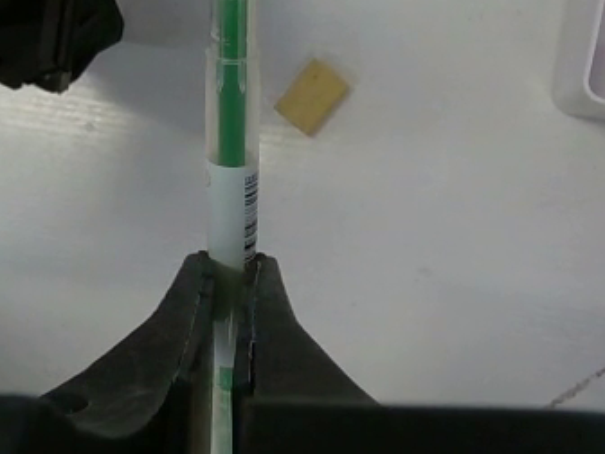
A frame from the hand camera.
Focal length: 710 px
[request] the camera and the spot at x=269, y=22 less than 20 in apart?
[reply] yes
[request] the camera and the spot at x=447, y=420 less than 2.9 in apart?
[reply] yes
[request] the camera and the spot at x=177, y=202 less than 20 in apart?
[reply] yes
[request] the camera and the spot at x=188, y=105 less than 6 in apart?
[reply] no
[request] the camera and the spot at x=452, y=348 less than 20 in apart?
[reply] yes
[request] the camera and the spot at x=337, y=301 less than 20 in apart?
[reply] yes
